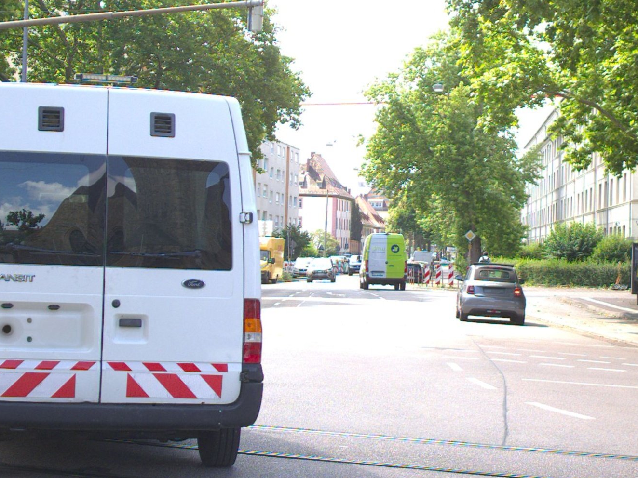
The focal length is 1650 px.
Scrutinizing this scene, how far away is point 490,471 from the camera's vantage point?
11.0 m

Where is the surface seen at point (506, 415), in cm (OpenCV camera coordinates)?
(165, 154, 1453)

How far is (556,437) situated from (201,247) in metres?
3.25

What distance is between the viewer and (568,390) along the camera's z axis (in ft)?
57.6

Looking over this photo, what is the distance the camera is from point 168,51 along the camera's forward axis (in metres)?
69.7

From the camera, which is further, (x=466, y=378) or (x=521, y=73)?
(x=521, y=73)

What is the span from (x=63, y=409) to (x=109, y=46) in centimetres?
7037

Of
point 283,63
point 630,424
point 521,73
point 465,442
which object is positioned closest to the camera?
point 465,442

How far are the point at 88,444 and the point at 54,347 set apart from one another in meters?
0.70

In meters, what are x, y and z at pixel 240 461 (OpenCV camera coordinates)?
(-0.45, 1.26, 9.40)

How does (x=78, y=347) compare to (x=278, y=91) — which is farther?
(x=278, y=91)

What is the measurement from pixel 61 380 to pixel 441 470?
2897mm

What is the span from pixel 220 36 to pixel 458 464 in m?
59.2

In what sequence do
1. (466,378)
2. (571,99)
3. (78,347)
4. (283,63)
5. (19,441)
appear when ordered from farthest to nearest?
(283,63) → (571,99) → (466,378) → (19,441) → (78,347)

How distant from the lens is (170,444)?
9.59m

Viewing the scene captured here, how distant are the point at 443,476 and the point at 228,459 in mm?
1505

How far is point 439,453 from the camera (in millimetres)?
11613

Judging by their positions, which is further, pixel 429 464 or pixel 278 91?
pixel 278 91

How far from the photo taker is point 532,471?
35.4 feet

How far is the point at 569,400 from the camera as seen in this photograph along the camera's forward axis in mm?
16365

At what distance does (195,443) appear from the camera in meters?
9.87

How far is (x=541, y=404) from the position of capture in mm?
15659

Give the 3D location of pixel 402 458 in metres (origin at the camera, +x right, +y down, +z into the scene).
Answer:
(0.58, 1.50, 11.41)
